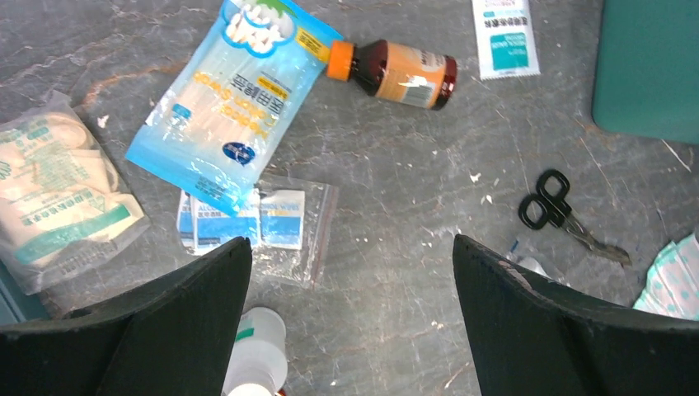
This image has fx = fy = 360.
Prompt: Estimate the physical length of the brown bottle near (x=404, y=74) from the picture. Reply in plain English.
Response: around 9.8 cm

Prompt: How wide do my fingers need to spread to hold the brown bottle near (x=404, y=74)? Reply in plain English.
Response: Roughly 4.1 cm.

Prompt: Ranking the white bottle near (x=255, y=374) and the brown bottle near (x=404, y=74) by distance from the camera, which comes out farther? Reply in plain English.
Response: The brown bottle, I'd say.

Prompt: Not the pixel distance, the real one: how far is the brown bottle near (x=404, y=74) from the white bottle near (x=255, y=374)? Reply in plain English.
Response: It comes to 23.0 cm.

